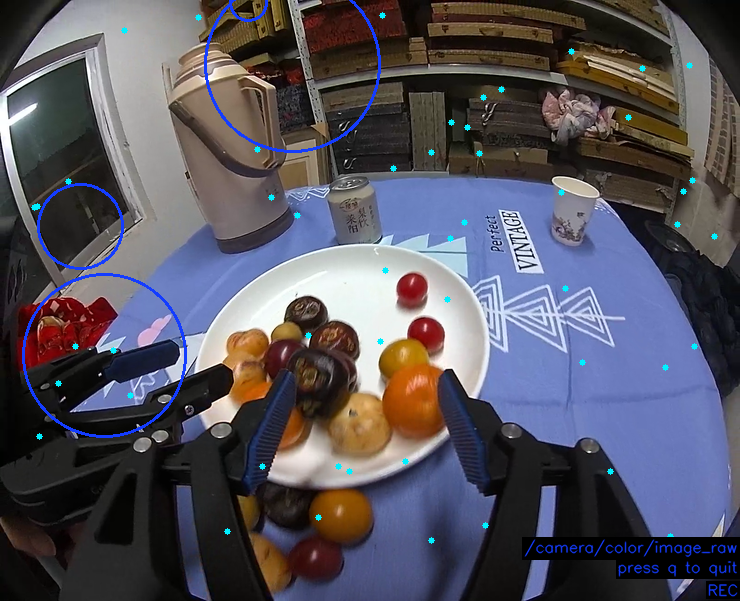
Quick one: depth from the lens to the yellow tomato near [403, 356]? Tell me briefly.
Around 7.6 inches.
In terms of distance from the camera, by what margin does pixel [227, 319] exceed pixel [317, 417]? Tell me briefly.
Roughly 4.2 inches.
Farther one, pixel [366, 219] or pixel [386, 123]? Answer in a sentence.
Pixel [386, 123] is deeper.
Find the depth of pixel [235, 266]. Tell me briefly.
Estimated at 16.4 inches.
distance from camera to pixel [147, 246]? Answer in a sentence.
The camera is 42.3 inches from pixel [147, 246].
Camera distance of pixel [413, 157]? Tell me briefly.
About 48.0 inches.
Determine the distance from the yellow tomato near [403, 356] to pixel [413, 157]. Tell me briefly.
Approximately 50.3 inches.
